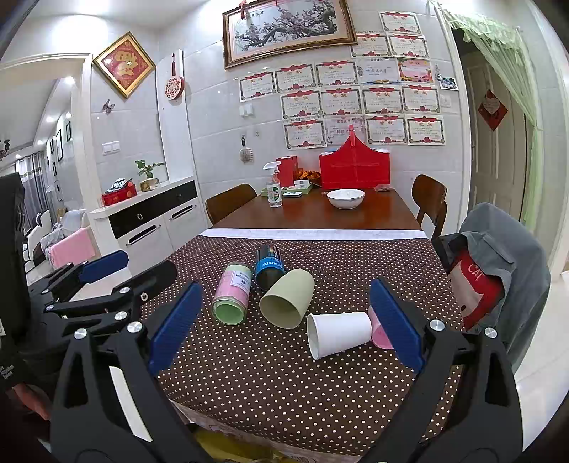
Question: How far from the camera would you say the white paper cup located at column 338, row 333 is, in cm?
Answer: 26.8

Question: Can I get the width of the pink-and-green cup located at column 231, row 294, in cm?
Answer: 6.3

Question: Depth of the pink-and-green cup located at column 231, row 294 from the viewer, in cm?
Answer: 36.8

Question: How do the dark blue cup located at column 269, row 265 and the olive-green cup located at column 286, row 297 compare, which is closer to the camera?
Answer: olive-green cup

